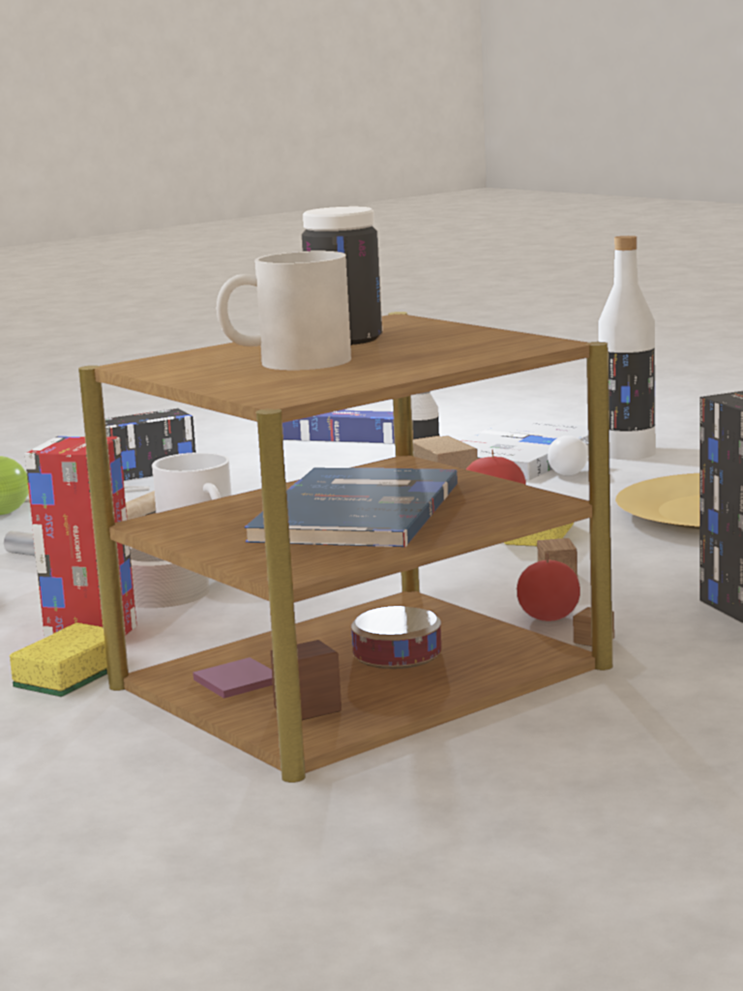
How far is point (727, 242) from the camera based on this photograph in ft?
14.934

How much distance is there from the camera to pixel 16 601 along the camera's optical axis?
1915 mm

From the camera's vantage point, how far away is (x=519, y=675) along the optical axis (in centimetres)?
159.0

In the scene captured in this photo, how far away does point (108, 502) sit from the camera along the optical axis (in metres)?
1.592

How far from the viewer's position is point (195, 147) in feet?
18.505

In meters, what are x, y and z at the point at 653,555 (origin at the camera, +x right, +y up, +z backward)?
(0.318, -0.068, -1.958)

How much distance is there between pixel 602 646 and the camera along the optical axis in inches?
63.69

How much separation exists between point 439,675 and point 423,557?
17.3cm

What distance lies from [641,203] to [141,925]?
4.668 meters

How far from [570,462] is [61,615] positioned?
0.808 metres

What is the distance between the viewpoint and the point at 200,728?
60.42 inches

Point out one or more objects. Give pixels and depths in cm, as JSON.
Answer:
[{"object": "mug", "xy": [296, 310], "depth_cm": 148.9}, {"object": "can", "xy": [397, 638], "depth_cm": 161.1}]

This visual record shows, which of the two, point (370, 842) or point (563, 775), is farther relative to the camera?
point (563, 775)

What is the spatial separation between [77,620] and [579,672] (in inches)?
19.99

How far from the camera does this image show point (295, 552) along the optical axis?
1.491 m

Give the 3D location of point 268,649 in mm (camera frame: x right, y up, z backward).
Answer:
(-100, -150, -1691)

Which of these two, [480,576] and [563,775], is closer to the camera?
[563,775]
